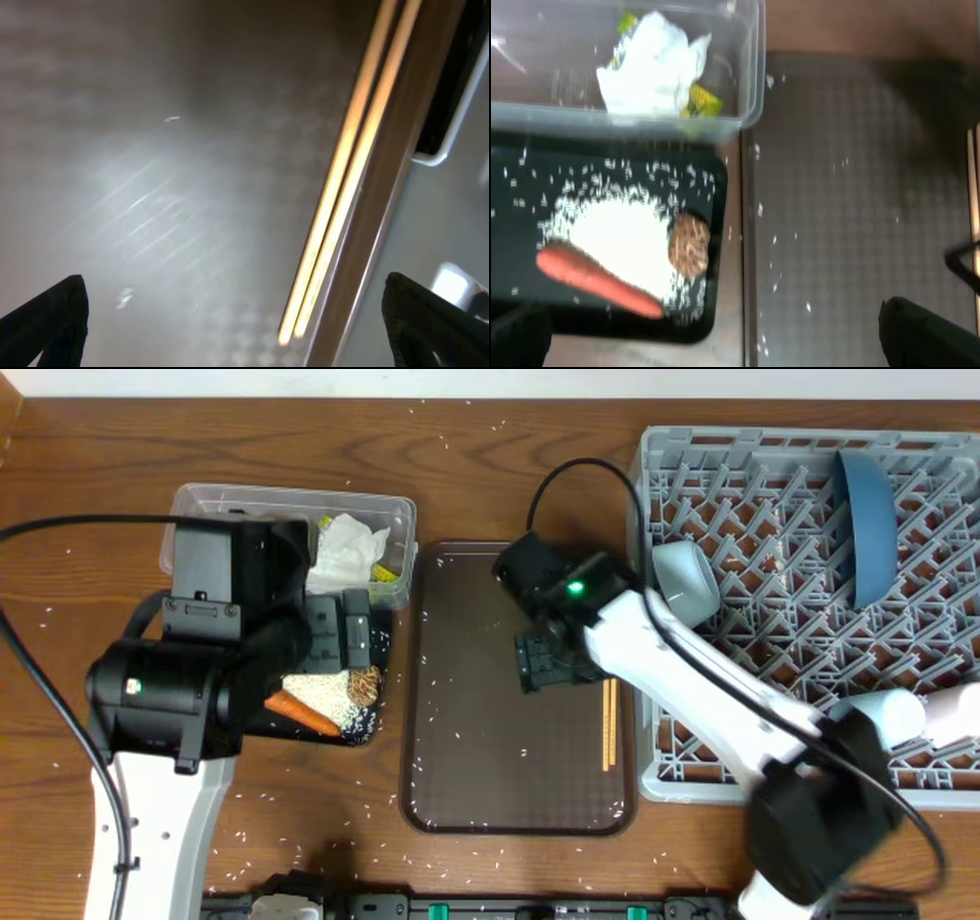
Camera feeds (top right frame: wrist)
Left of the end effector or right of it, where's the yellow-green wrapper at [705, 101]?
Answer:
Left.
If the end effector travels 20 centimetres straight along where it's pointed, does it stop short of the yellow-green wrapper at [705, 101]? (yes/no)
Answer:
Yes.
